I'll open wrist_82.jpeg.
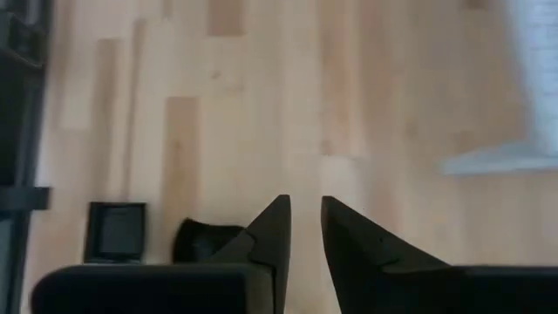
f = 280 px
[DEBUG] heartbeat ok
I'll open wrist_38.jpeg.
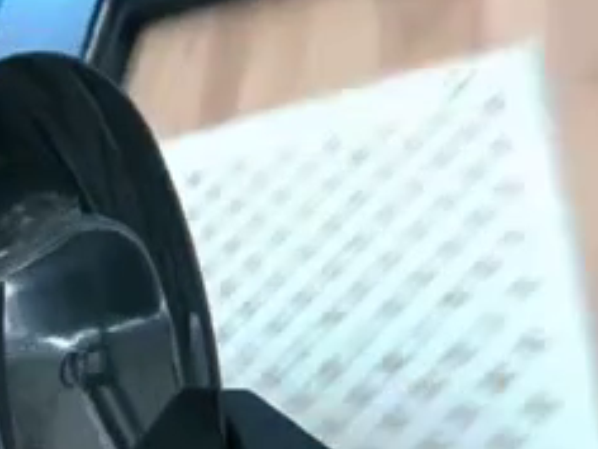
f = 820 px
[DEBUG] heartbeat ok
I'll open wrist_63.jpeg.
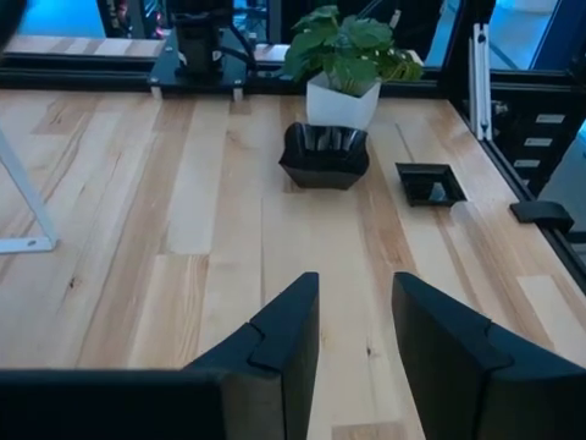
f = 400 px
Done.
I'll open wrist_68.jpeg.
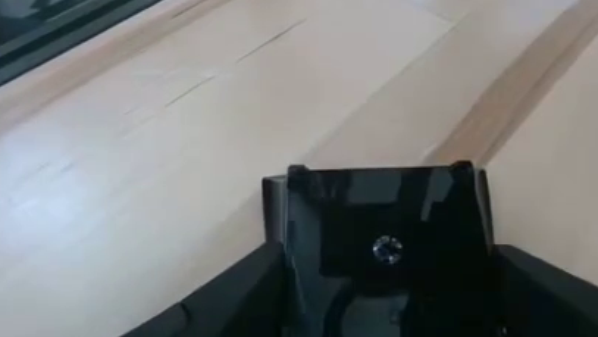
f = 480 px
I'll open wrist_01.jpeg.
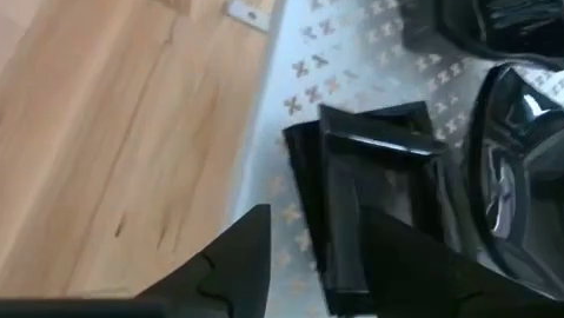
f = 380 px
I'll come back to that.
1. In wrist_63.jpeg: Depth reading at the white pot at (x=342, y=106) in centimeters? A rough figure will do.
44 cm
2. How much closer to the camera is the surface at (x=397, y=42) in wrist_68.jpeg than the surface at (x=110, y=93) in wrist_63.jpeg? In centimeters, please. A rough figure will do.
38 cm
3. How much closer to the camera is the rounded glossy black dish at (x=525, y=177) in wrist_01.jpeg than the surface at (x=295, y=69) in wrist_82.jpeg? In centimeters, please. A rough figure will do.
16 cm
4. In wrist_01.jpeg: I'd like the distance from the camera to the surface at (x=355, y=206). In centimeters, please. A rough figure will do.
12 cm
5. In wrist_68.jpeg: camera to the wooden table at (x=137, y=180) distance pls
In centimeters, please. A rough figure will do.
14 cm
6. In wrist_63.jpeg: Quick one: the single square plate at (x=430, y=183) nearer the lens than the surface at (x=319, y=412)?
No
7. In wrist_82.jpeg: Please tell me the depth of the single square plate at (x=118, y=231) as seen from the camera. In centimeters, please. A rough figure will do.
30 cm
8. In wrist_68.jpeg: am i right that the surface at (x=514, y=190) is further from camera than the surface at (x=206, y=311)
Yes
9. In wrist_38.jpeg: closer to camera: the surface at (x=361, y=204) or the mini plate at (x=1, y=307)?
The mini plate at (x=1, y=307)
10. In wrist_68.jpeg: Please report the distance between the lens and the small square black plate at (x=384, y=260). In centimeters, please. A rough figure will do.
11 cm
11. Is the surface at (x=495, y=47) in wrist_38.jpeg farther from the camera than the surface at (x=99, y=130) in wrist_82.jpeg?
Yes
